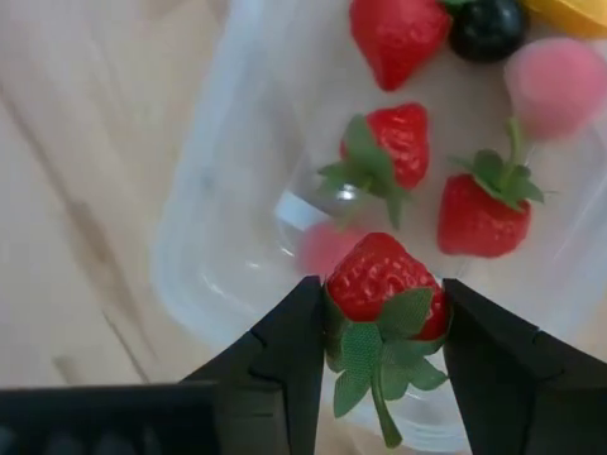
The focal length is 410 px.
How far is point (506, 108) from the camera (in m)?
0.153
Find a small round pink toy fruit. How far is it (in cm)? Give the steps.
Location: (558, 70)
Edge pixels: (547, 39), (574, 131)
Apparent size = √((574 - 547)² + (131 - 39)²) = 96 px
Real size ≈ 3.0 cm
Distance = focal length · real size / apparent size = 410 · 3.0 / 96 = 12.8 cm
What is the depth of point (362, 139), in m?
0.128
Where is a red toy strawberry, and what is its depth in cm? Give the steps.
Location: (484, 214)
Edge pixels: (447, 183), (541, 193)
Apparent size = √((541 - 447)² + (193 - 183)²) = 95 px
Real size ≈ 3.2 cm
Distance = focal length · real size / apparent size = 410 · 3.2 / 95 = 13.8 cm
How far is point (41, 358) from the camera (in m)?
0.214
